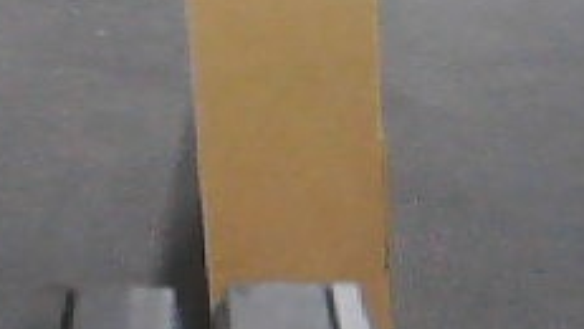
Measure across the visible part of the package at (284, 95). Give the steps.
Real size ≈ 5.4 cm
Edge pixels: (193, 100), (380, 90)
Apparent size = √((380 - 193)² + (100 - 90)²) = 187 px
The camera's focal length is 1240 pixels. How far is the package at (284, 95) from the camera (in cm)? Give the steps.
Distance = focal length · real size / apparent size = 1240 · 5.4 / 187 = 35.8 cm
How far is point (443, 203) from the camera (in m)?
0.547
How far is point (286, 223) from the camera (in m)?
0.370
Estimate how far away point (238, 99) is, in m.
0.357
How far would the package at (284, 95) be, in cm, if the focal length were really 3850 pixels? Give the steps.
Distance = focal length · real size / apparent size = 3850 · 5.4 / 187 = 111.2 cm
